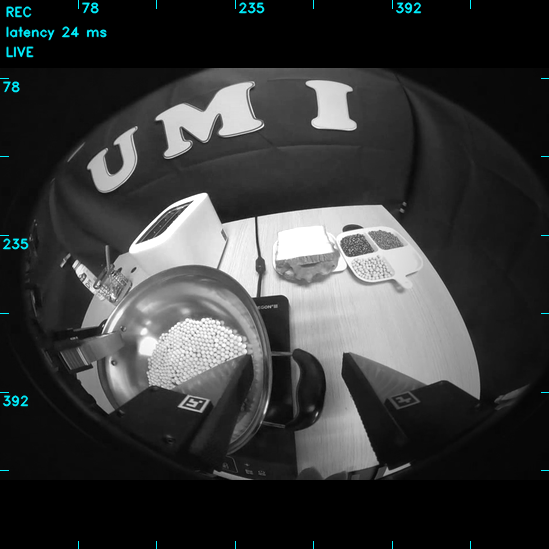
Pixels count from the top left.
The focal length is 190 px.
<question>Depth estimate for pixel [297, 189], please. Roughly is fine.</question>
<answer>Close to 64 cm.</answer>
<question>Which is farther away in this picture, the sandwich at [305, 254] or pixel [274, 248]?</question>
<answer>Pixel [274, 248] sits farther back.</answer>
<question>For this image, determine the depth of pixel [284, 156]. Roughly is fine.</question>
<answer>It's roughly 54 cm from the lens.</answer>
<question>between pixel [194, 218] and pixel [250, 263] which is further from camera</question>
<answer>Pixel [250, 263] is deeper.</answer>
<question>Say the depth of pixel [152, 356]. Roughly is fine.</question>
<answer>Pixel [152, 356] sits about 22 cm away.</answer>
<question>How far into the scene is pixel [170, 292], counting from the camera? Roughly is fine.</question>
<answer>24 cm or so.</answer>
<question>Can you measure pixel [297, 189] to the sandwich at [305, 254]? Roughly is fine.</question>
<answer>Close to 46 cm.</answer>
